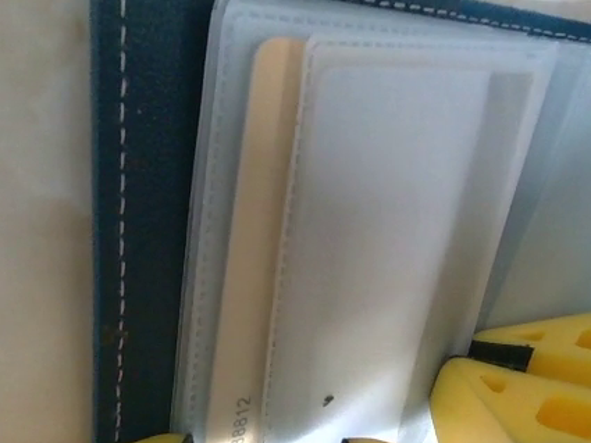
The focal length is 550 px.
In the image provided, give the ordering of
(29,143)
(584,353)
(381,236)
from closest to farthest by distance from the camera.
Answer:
(29,143), (381,236), (584,353)

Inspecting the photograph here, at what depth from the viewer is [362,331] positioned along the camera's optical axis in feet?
0.315

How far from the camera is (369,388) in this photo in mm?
104

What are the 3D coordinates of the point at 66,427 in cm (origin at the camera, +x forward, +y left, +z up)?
(8.2, 3.6, -3.3)

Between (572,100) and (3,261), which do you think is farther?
(572,100)

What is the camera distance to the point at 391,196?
0.090 m

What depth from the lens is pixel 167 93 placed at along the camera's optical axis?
70 mm

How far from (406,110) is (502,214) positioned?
0.128 feet

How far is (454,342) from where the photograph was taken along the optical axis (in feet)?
0.382

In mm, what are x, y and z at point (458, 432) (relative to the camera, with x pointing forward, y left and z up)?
(108, -33, -42)

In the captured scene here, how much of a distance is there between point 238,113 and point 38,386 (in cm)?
5.0

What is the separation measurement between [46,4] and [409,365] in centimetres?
8.8

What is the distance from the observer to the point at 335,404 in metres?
0.100

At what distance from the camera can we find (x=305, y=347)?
0.089 metres

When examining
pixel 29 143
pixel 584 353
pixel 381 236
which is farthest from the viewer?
pixel 584 353

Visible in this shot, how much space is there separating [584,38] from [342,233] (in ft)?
0.235

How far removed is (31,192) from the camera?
0.069 meters

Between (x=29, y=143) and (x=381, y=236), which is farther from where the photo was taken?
(x=381, y=236)

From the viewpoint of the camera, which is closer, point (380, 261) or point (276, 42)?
point (276, 42)

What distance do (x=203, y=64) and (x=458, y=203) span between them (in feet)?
0.176

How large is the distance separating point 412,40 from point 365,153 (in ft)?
0.056

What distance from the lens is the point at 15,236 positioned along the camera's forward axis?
0.070 meters

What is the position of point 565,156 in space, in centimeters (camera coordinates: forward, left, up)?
(12.0, -5.7, 1.4)
